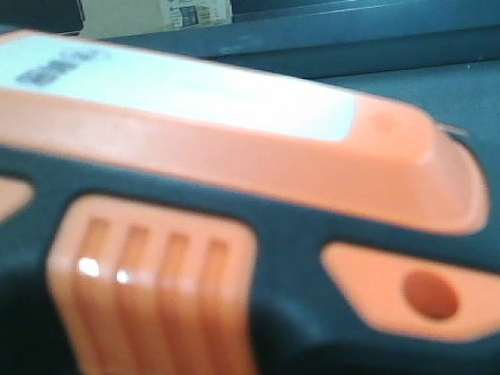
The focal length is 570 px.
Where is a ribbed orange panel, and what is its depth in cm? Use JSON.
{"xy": [158, 322], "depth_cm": 6.2}
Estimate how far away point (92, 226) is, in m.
0.06
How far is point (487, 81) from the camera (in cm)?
60.7
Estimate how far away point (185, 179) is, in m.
0.07
